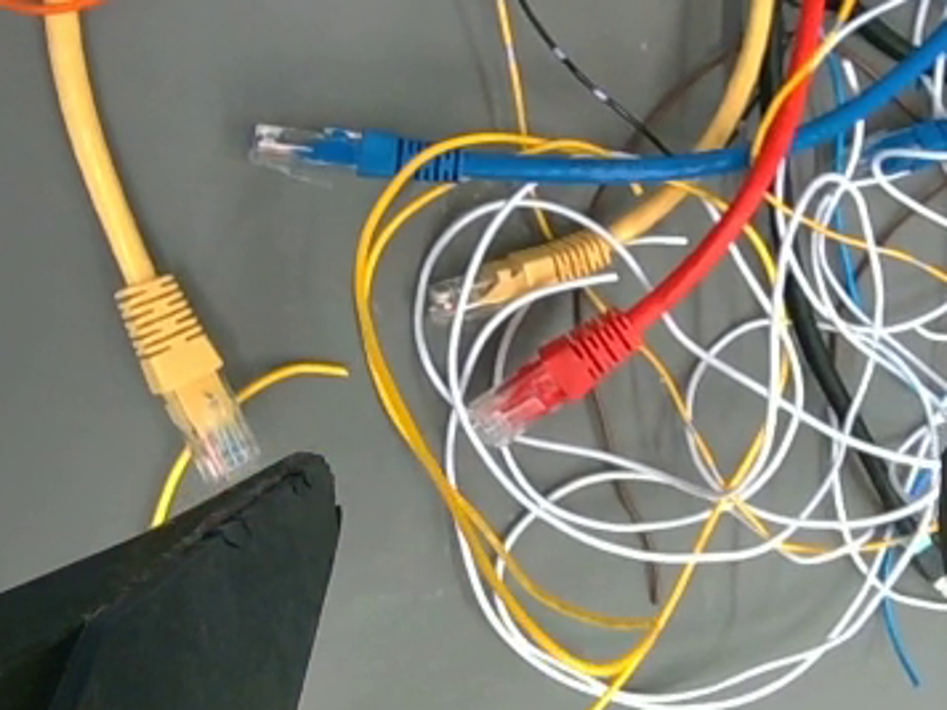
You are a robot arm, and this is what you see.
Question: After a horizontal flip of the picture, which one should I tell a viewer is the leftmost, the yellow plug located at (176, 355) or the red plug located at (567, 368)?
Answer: the red plug

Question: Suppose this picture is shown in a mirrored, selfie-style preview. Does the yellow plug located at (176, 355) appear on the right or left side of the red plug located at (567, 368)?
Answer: right

